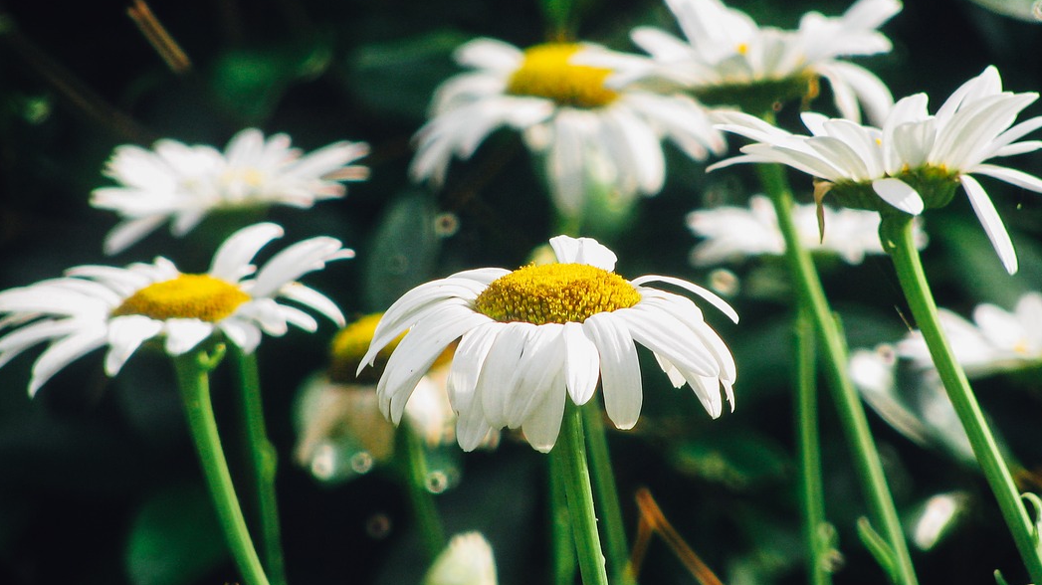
Guess how far the white daisy at (x=548, y=342) is from the lens. (Unit: centimetres) Roughly is fine. Use a full sentence.
As far as I can tell, the white daisy at (x=548, y=342) is 21 centimetres from the camera.
Let me know the depth of the yellow disc floret at (x=555, y=293). (Unit: centimetres) Roughly is fine. Use a full sentence.
The yellow disc floret at (x=555, y=293) is at a depth of 22 centimetres.
How distant is the green stem at (x=621, y=568) from the white daisy at (x=548, y=342), in centimetres? Roughly is fine. Use a full sentence.
Measured in 3D, the distance from the white daisy at (x=548, y=342) to the green stem at (x=621, y=568) is 9 centimetres.
Out of the spot at pixel (x=908, y=399) and the green stem at (x=621, y=568), which one is the farther away? Use a full sentence.
Comparing how far the spot at pixel (x=908, y=399) and the green stem at (x=621, y=568) are from the camera, the farther is the spot at pixel (x=908, y=399).
From the camera, how far is the spot at pixel (x=515, y=22), in centimetres? Roughly is fine. Use a full sentence.
The z-distance from the camera to the spot at pixel (x=515, y=22) is 46 centimetres.
Distance between the yellow disc floret at (x=555, y=293) and the spot at pixel (x=515, y=22) please
(Unit: centimetres) Roughly is fine. Use a full sentence.
Measured point to point, the yellow disc floret at (x=555, y=293) and the spot at pixel (x=515, y=22) are 26 centimetres apart.
